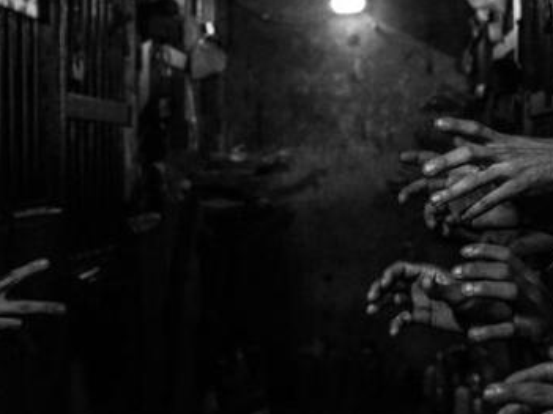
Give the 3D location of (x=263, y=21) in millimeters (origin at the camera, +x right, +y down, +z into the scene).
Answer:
(-107, -1650, 9935)

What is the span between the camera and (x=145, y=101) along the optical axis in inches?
310

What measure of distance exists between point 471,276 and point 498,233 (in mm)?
1281

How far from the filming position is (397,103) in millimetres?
9782

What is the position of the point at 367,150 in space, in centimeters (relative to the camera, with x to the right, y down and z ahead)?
(81, -50, 987)

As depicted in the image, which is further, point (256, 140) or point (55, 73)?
point (256, 140)

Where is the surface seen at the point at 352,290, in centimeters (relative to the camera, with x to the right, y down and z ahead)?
(67, 73, 993)

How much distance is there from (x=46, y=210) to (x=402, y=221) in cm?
505

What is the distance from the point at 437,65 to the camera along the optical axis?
31.7ft

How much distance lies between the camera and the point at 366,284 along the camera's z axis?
32.7 feet

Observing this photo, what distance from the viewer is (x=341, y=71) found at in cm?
984

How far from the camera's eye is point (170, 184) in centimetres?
785

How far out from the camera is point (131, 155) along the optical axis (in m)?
7.49

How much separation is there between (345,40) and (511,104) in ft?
9.24

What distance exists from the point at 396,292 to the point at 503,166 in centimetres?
47

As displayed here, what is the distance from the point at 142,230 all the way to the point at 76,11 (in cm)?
148

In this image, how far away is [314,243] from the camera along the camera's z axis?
9975mm

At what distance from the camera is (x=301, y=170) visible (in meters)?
9.97

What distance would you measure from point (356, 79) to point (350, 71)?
9 cm
